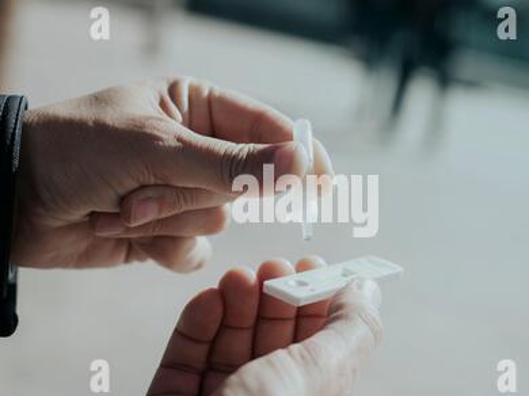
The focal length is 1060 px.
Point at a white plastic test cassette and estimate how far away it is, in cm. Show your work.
Location: (328, 280)
Edge pixels: (265, 292), (399, 266)
Apparent span = sqrt((399 - 265)^2 + (292 - 266)^2) = 136 px
True span: about 6.3 cm
Distance = focal length * true span / apparent span = 1060 * 6.3 / 136 = 49.1 cm
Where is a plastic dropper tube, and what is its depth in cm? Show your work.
Location: (308, 148)
Edge pixels: (303, 120), (309, 239)
Apparent span = sqrt((309 - 303)^2 + (239 - 120)^2) = 119 px
True span: about 5.9 cm
Distance = focal length * true span / apparent span = 1060 * 5.9 / 119 = 52.6 cm
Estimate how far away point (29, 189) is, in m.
0.534
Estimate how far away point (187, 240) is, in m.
0.596
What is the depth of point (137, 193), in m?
0.522
